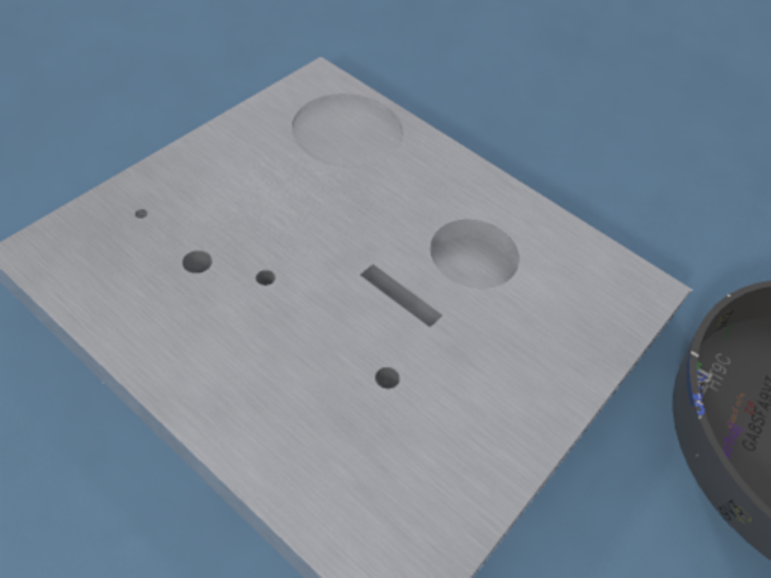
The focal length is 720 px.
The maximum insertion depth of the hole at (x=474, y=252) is 12 millimetres.
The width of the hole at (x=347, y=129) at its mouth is 52 millimetres.
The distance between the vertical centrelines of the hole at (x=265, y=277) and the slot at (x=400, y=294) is 53 millimetres.
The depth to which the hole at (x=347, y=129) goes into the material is 3 millimetres.
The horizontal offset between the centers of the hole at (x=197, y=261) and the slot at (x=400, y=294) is 80 millimetres.
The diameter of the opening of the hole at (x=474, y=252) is 37 millimetres.
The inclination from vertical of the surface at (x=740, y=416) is 90°.
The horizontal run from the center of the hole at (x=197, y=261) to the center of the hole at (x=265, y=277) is 28 millimetres.
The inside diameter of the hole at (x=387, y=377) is 9 millimetres.
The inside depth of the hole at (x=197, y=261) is 13 millimetres.
